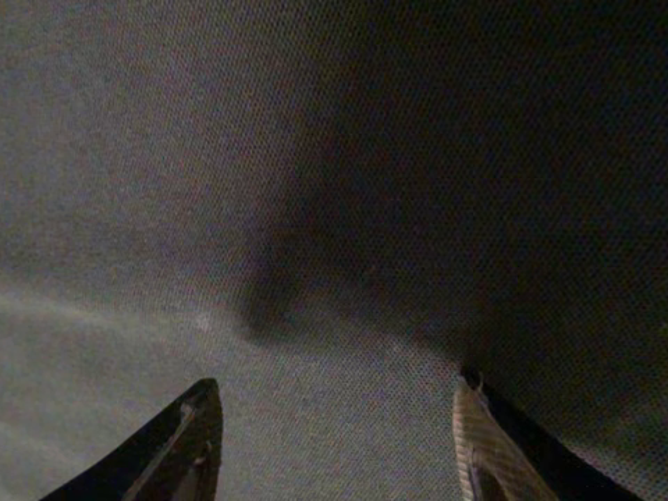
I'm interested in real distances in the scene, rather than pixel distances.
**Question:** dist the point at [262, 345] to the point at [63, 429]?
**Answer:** About 95 mm

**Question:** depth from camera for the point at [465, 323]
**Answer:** About 91 mm

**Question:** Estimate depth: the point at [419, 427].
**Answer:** About 103 mm

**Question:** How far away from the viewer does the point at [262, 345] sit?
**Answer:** About 111 mm

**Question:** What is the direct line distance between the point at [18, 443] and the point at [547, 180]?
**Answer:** About 198 mm

